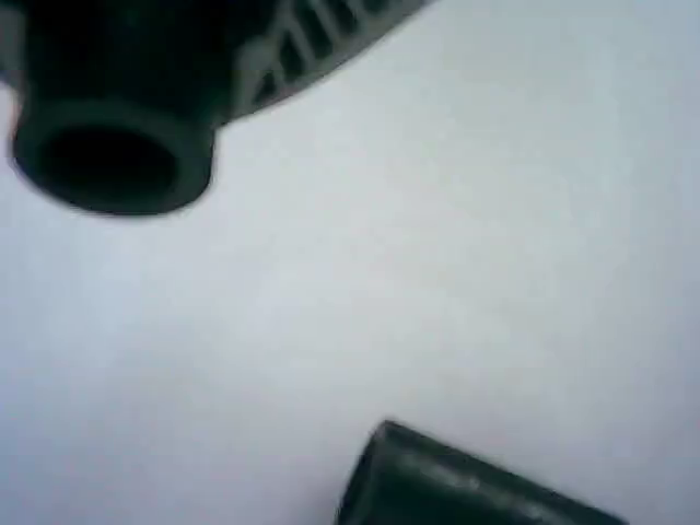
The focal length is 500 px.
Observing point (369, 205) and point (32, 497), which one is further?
point (32, 497)

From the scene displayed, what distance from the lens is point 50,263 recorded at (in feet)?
0.645

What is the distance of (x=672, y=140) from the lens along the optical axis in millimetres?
168

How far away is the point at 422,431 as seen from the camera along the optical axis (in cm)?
22.4

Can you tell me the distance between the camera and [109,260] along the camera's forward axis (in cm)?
19.5

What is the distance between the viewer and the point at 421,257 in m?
0.190

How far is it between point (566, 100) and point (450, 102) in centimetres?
3.8

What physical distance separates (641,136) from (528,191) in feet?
0.130

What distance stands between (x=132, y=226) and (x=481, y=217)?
13.1cm

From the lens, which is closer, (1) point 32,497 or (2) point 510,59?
(2) point 510,59

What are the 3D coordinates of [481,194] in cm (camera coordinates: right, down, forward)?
(5.0, -2.2, 17.8)

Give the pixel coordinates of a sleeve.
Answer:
(108,159)

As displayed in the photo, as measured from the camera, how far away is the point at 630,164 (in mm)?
172

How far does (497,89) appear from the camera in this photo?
16.4 cm

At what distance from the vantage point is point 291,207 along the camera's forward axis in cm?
18.3

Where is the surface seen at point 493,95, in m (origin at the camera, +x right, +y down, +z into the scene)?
(0.050, -0.053, 0.165)
